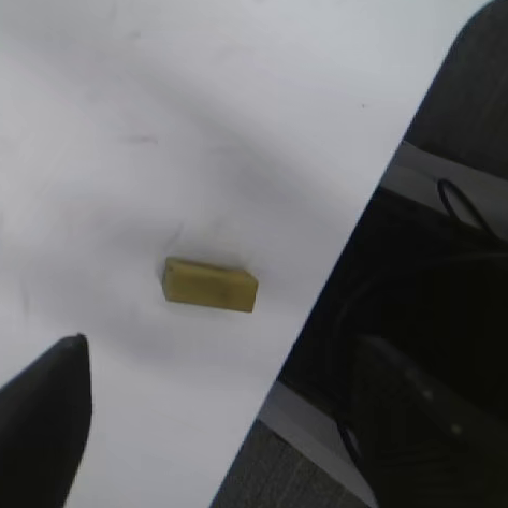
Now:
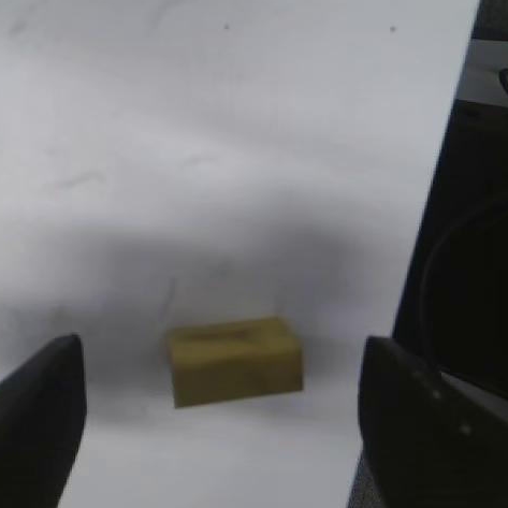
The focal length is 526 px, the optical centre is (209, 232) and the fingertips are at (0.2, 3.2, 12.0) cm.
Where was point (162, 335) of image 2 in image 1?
[163, 258]
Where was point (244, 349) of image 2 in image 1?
[221, 275]
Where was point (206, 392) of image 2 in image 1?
[190, 295]
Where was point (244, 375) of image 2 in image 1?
[217, 290]
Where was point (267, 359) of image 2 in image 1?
[235, 283]
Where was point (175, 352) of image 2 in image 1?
[174, 266]
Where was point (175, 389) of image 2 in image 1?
[170, 288]
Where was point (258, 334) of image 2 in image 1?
[231, 271]
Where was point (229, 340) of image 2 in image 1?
[211, 269]
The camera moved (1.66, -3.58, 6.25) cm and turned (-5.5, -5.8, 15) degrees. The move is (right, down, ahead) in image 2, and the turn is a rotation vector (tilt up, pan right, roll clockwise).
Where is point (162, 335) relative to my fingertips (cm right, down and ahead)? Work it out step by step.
Same point in image 1: (163, 258)
Lens distortion: small
With the camera's turn undone = (163, 258) rotated by (5.5, 5.8, -15) degrees = (218, 212)
Parallax in y = 212 - 335 = -123 px
Pixels from centre = 212 - 232 = -20 px
Depth = (focal length * move down - pixels from centre * move ahead) / parallax = (526 * (-3.58) - (-20) * 6.25) / (-123) = (-1883.08 - (-125)) / (-123) = -1758.08 / (-123) = 14.3 cm
Right of the camera = (x - centre x) * depth / focal length = (162 - 209) * 14.3 / 526 = -1.3 cm
Down from the camera = (y - centre y) * depth / focal length = (335 - 232) * 14.3 / 526 = 2.8 cm
From the fingertips = (right, down, depth) - fingertips = (-1.3, 2.8, 14.3) - (0.2, 3.2, 12.0) = (-1.5, -0.4, 2.3) cm
Between the fingers? no
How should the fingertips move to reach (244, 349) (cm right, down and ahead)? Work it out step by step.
Same point in image 1: (221, 275)
Lens distortion: small
With the camera's turn undone = (221, 275) rotated by (5.5, 5.8, -15) degrees = (278, 214)
Parallax in y = 214 - 349 = -135 px
Pixels from centre = 214 - 232 = -18 px
Depth = (focal length * move down - pixels from centre * move ahead) / parallax = (526 * (-3.58) - (-18) * 6.25) / (-135) = (-1883.08 - (-112.5)) / (-135) = -1770.58 / (-135) = 13.1 cm
Right of the camera = (x - centre x) * depth / focal length = (244 - 209) * 13.1 / 526 = 0.9 cm
Down from the camera = (y - centre y) * depth / focal length = (349 - 232) * 13.1 / 526 = 2.9 cm
From the fingertips = (right, down, depth) - fingertips = (0.9, 2.9, 13.1) - (0.2, 3.2, 12.0) = (0.7, -0.3, 1.1) cm
Between the fingers? maybe
